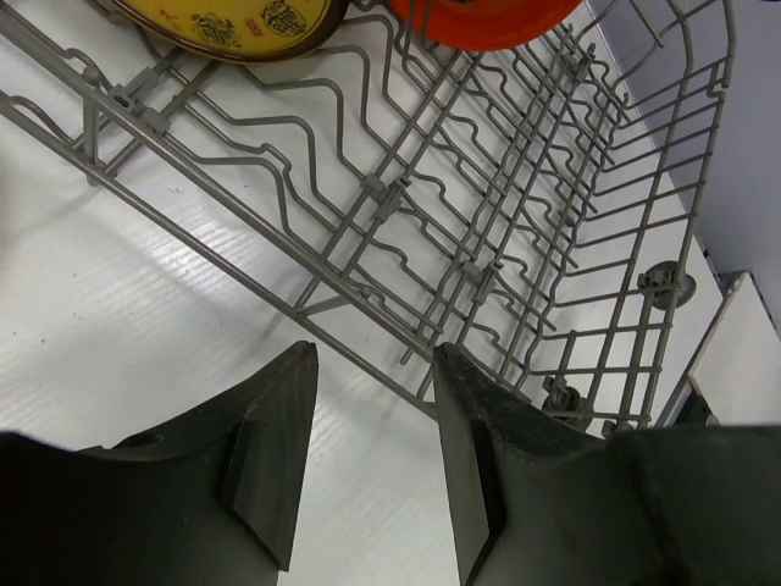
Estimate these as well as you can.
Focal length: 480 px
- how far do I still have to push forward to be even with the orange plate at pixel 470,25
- ~24 cm
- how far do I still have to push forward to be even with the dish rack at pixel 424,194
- ~16 cm
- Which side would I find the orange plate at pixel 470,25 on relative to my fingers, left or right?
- Right
